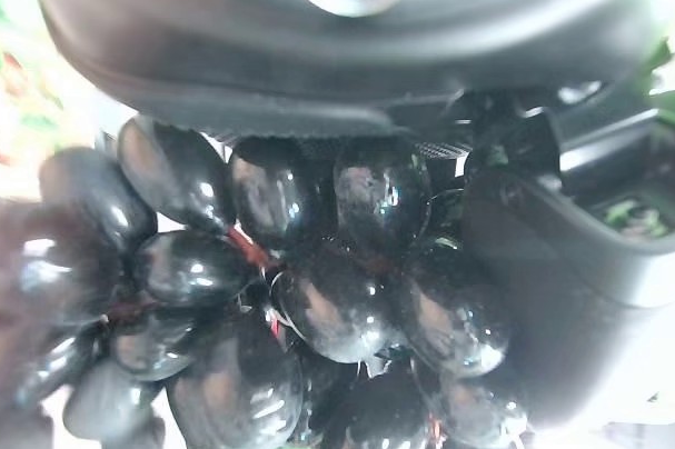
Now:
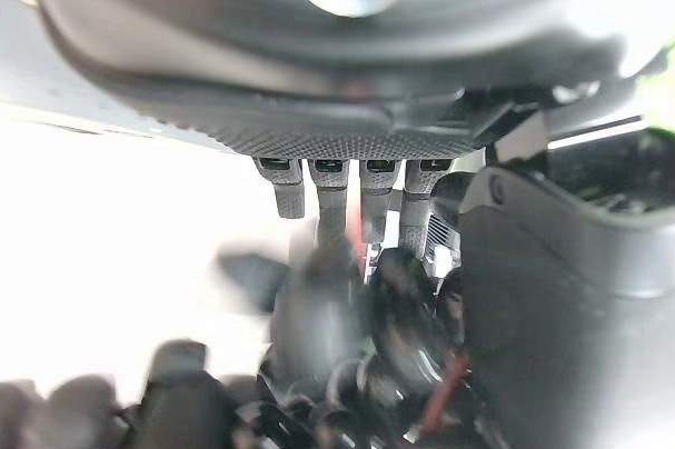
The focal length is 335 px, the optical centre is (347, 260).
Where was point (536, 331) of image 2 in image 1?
on the gripper
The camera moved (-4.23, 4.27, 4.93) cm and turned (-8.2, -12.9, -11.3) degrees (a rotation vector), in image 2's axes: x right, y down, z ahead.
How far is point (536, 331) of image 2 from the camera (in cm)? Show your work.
Match in image 1: it moves with the camera, so can't triangulate
Estimated depth: about 5.4 cm
